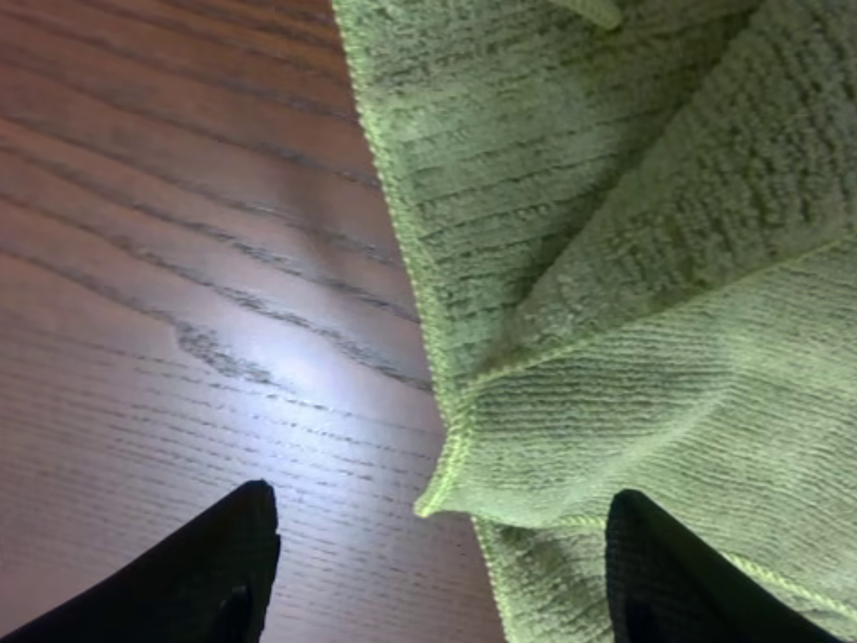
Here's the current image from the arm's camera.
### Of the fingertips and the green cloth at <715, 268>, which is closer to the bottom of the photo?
the fingertips

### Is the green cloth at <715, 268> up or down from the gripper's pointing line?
up

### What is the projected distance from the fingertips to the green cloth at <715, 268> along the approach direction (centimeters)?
about 2.8 centimeters

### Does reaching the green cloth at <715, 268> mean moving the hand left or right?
right

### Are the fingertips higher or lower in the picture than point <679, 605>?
higher

